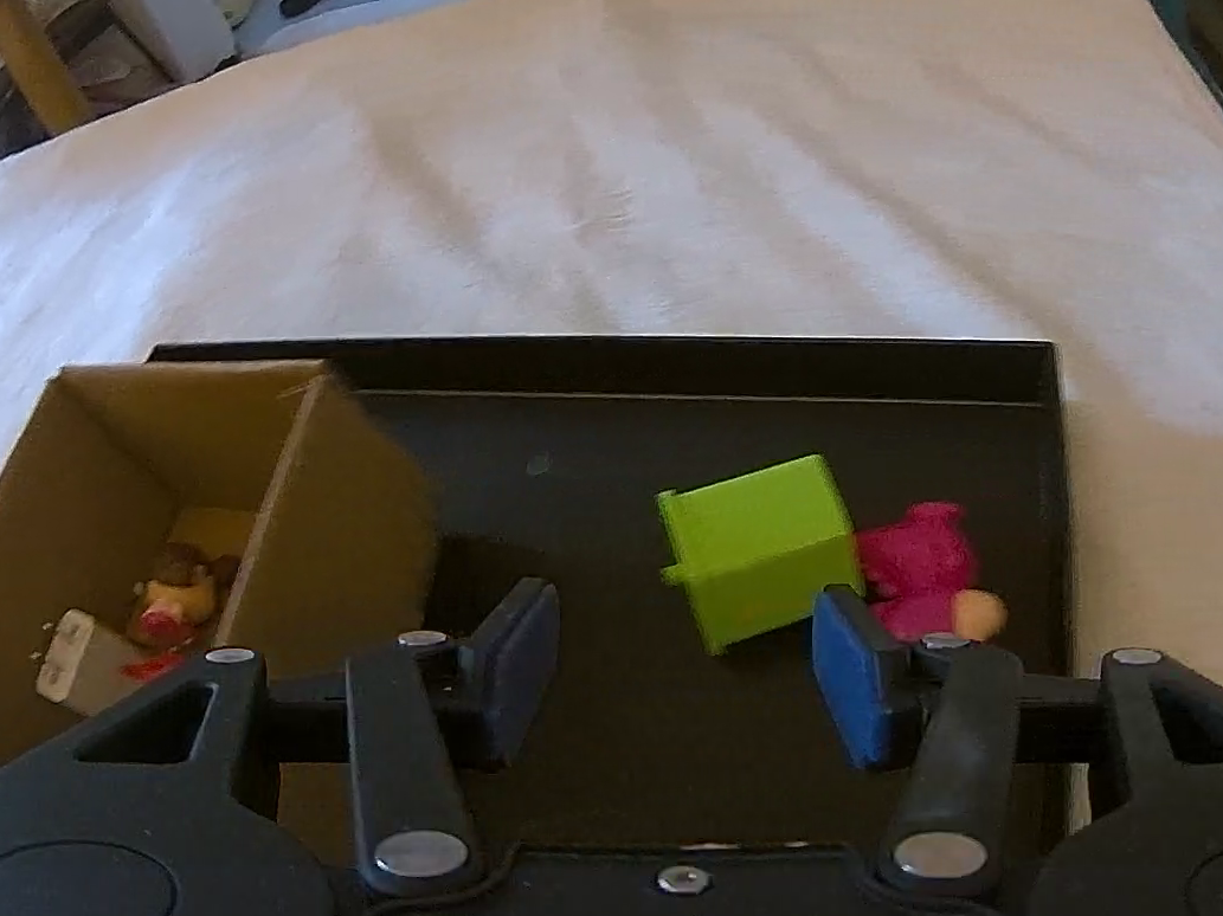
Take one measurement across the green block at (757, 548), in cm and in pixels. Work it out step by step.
Real size ≈ 4.7 cm
Endpoints: (739, 477), (778, 630)
Size in the image = √((778 - 739)² + (630 - 477)²) = 158 px
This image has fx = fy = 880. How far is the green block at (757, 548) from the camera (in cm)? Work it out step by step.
Distance = focal length · real size / size in the image = 880 · 4.7 / 158 = 26.2 cm
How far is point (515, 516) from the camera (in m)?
0.324
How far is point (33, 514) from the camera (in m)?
0.273
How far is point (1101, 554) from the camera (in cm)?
26.5
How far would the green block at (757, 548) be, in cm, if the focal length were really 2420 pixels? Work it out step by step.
Distance = focal length · real size / size in the image = 2420 · 4.7 / 158 = 72.0 cm
